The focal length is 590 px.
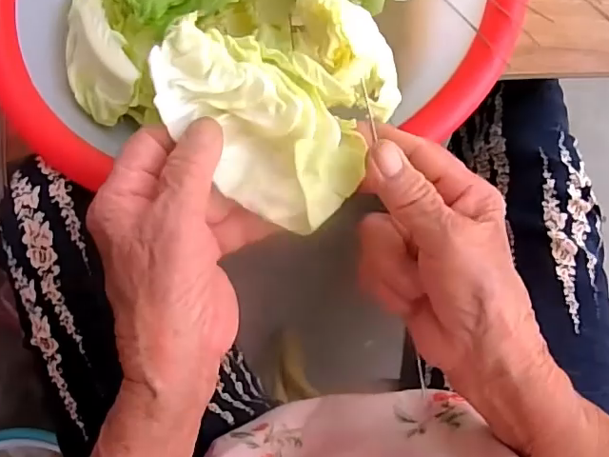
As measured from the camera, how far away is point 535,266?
43.5cm

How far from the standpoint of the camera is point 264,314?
763mm

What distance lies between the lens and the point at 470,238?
250 mm

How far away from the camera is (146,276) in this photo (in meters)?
0.232

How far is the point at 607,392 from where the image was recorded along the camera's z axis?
0.383 m

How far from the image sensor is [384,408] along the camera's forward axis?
0.364 metres

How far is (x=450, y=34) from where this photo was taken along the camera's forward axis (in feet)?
1.455

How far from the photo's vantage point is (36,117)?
34.6 cm

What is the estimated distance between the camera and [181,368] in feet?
0.778
